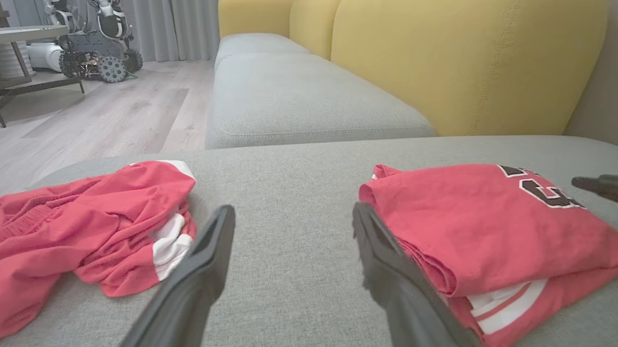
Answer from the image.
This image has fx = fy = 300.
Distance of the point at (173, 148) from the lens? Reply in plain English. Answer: The point at (173, 148) appears at a camera distance of 132.7 cm.
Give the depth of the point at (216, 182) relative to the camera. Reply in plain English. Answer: From the lens, the point at (216, 182) is about 37.0 cm away.
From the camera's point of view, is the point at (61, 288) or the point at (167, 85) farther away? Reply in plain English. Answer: Of the pair the point at (167, 85) and the point at (61, 288), the one farther out is the point at (167, 85).
